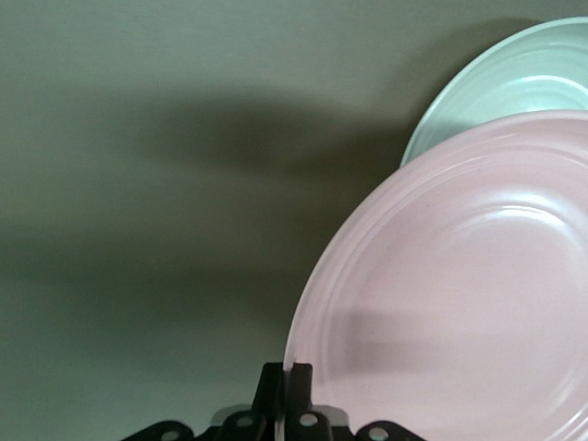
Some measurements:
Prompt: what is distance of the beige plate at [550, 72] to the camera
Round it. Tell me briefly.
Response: Estimated at 9 in.

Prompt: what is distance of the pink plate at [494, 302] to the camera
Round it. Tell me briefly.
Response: Estimated at 7 in.

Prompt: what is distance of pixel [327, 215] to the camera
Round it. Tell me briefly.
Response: Estimated at 10 in.

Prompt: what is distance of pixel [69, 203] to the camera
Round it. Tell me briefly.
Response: Estimated at 9 in.

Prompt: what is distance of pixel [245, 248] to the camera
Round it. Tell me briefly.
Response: Estimated at 10 in.

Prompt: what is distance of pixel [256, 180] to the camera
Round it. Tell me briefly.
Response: Estimated at 10 in.

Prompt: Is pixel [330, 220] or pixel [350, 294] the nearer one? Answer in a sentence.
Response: Pixel [350, 294] is in front.

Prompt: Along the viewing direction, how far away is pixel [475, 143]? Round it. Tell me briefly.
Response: Roughly 6 in from the viewpoint.

